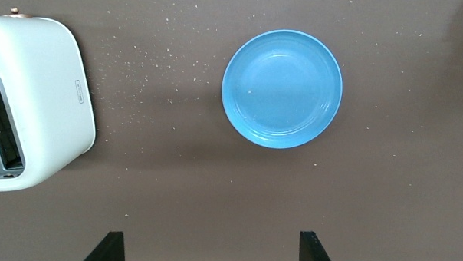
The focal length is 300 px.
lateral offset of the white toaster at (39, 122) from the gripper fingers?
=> Around 9.3 in left.
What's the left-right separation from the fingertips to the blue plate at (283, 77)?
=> I'd say 3.8 in right.
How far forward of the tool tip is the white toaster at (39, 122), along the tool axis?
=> 8.5 in in the pointing direction.
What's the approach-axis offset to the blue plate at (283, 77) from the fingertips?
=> Around 13.6 in to go.
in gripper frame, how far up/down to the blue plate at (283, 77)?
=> Shift 4.4 in up.
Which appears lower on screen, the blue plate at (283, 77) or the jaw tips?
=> In the photo, the jaw tips appear lower than the blue plate at (283, 77).
